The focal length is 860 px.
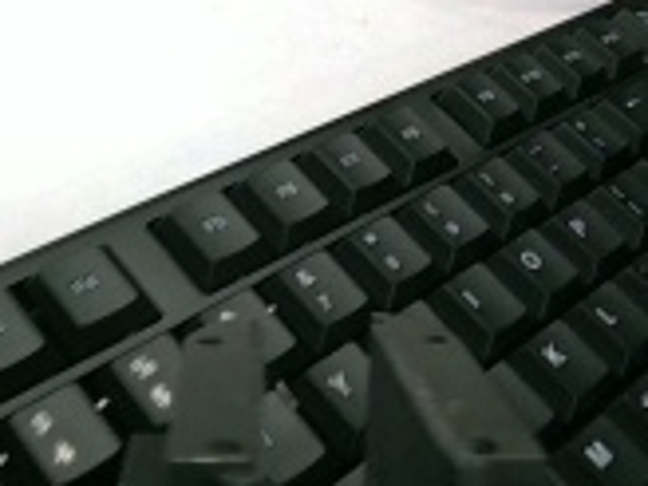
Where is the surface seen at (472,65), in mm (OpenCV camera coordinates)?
(37, -45, 230)

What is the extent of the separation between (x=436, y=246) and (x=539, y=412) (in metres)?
0.04

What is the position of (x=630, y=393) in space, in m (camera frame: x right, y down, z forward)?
(0.059, 0.030, 0.171)

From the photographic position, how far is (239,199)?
0.573ft

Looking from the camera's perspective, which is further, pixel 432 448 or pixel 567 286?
pixel 567 286

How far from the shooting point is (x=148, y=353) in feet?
0.47

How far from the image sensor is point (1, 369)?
0.434ft

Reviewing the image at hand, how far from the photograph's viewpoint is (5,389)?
0.438 ft

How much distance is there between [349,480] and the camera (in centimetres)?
13.9

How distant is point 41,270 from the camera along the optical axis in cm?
14.7

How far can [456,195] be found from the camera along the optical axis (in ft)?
0.63

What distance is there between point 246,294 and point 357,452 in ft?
0.12

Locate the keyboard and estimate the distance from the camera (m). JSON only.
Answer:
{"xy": [515, 231], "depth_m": 0.194}

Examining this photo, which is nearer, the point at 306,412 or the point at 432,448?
the point at 432,448

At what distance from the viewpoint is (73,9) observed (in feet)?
0.76

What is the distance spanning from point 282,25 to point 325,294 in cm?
11.6

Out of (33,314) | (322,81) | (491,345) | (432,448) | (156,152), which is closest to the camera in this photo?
(432,448)

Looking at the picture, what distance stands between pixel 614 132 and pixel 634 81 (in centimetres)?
3.4
